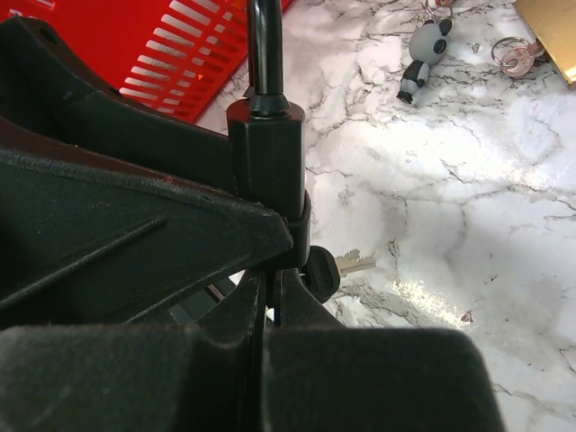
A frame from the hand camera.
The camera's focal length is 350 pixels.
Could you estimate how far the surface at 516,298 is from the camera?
About 8.4 in
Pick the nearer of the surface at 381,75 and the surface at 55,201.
The surface at 55,201
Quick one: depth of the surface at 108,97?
About 5.6 in
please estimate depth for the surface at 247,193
About 4.2 in
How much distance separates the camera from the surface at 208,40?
About 14.1 in
